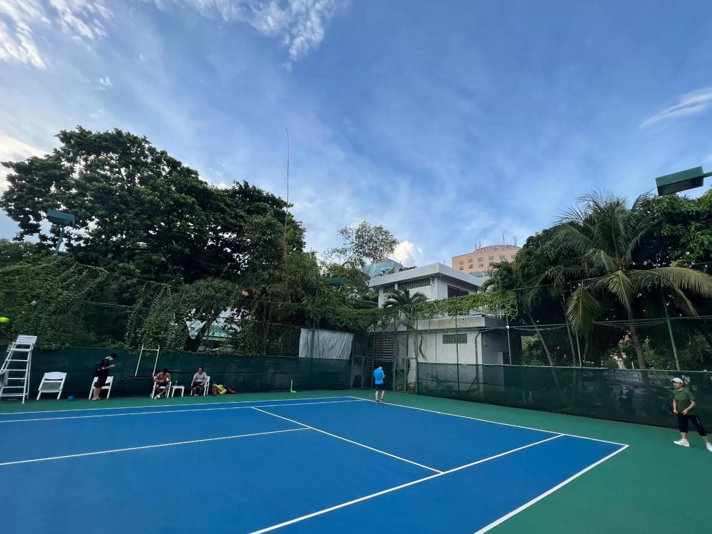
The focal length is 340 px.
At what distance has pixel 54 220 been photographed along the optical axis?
1480 cm

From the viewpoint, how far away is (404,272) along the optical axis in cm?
2464

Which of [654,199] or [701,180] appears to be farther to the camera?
[654,199]

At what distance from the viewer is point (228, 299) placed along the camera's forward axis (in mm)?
16171

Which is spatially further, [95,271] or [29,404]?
[95,271]

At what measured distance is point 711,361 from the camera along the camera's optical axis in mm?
10200

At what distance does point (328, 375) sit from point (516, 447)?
12.7 meters

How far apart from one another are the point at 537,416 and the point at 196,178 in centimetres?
1904

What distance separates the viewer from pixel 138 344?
1363 centimetres

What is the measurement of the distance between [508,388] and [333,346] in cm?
970

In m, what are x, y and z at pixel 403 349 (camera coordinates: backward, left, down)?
(-20.59, -2.93, 5.04)

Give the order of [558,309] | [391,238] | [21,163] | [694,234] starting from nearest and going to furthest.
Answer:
[694,234] → [558,309] → [21,163] → [391,238]

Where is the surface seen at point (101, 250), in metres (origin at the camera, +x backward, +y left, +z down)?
(-16.12, 11.50, -0.73)

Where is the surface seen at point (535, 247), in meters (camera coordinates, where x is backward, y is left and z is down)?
(-14.76, -7.91, -0.84)

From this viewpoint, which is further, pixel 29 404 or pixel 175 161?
pixel 175 161

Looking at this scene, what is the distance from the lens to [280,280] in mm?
17799

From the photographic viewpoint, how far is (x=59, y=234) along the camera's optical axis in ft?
55.1

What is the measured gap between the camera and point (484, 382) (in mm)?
13898

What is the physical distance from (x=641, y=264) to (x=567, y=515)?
11375 mm

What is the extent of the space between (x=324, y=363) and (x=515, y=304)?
33.0 ft

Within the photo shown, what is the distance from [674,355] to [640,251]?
11.9 ft

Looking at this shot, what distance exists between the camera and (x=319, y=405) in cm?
1264

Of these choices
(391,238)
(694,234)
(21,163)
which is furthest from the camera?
(391,238)
